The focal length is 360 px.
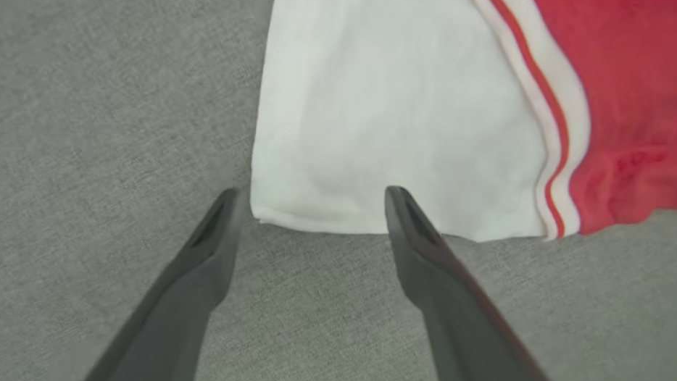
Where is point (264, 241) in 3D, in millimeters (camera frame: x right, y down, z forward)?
(-31, 21, 147)

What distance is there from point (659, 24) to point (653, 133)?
1.71 inches

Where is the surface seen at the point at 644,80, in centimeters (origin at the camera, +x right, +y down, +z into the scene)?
(11.8, -4.3, 14.3)

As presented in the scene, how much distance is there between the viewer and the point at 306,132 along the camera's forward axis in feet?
0.458

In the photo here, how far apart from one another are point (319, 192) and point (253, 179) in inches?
1.07

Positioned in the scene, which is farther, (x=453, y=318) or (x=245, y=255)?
(x=245, y=255)

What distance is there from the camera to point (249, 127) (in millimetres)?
138

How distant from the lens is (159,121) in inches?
5.28

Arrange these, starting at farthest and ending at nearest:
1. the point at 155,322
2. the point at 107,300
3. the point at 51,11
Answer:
the point at 107,300, the point at 51,11, the point at 155,322

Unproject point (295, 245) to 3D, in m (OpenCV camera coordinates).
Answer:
(-0.018, 0.023, 0.149)

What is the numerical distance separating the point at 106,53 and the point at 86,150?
4.0 centimetres

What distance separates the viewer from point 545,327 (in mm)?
169

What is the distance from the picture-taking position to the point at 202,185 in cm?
14.0

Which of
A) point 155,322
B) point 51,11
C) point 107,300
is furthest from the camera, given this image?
point 107,300

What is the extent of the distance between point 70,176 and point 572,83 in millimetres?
205

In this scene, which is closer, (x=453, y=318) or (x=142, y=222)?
(x=453, y=318)

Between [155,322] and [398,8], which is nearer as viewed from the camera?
[155,322]

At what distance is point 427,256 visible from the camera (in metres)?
0.085

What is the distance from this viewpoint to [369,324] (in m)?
0.160

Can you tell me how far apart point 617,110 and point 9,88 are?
0.243 metres

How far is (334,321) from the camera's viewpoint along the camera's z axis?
15.8 cm

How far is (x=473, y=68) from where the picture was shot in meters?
0.141

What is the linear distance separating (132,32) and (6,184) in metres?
0.085
